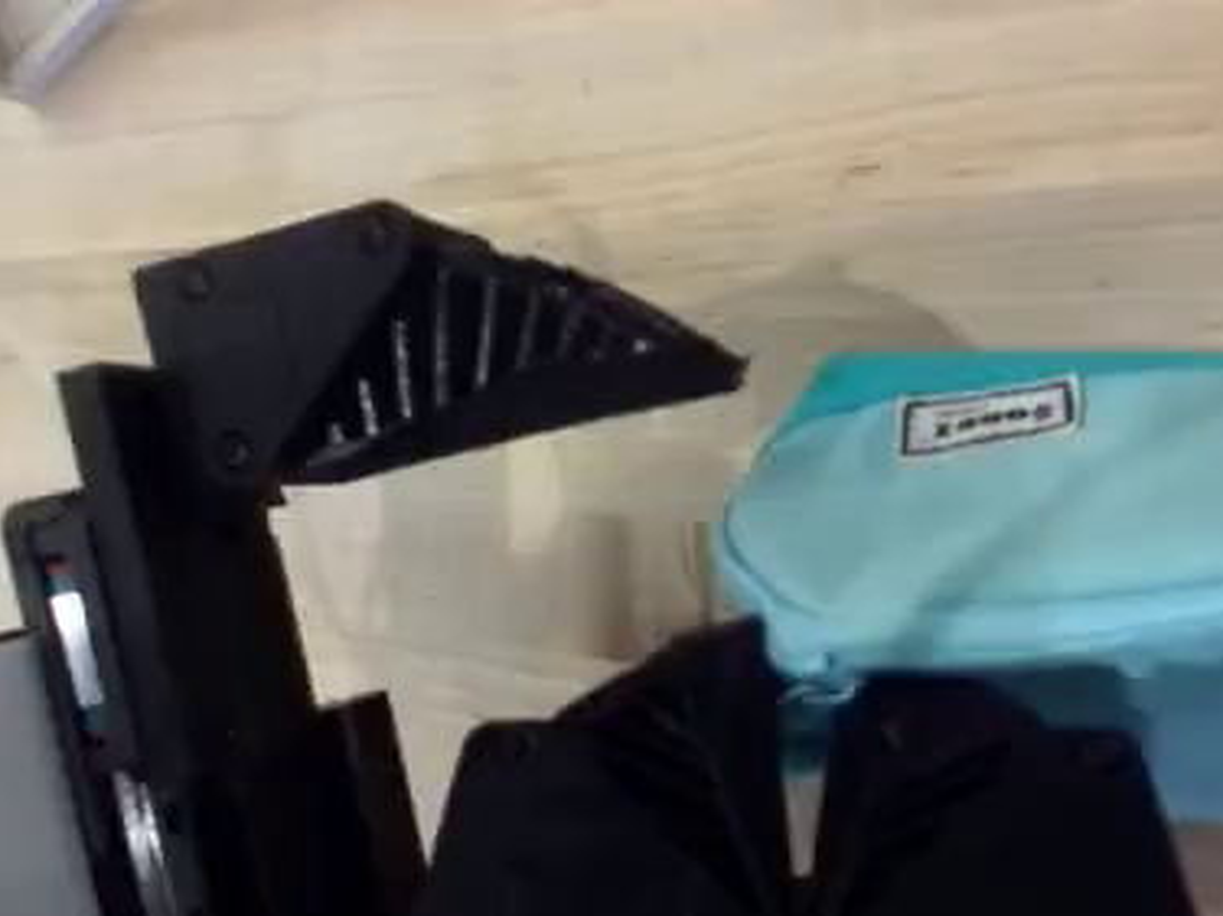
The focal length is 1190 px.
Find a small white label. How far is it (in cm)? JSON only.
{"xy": [1032, 409], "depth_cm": 22.0}
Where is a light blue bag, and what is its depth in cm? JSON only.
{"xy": [1149, 516], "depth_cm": 19.6}
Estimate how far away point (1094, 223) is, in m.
0.297
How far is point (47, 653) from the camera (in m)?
0.200
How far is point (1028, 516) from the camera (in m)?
0.203
